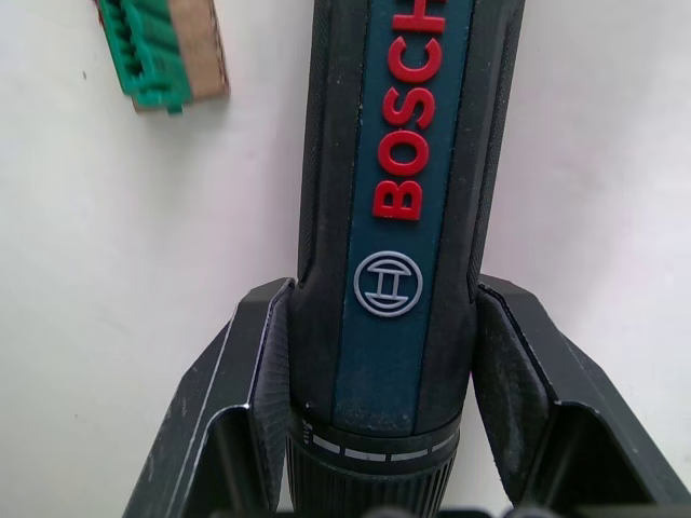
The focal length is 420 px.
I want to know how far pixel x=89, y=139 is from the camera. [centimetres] Around 11 cm.
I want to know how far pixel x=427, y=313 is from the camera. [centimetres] Around 8 cm.
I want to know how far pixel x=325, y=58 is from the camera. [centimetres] Around 7 cm.
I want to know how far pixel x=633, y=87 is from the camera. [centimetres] Around 9 cm.
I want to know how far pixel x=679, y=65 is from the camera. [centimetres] Around 8 cm.
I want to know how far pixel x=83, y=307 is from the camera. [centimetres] Around 12 cm.
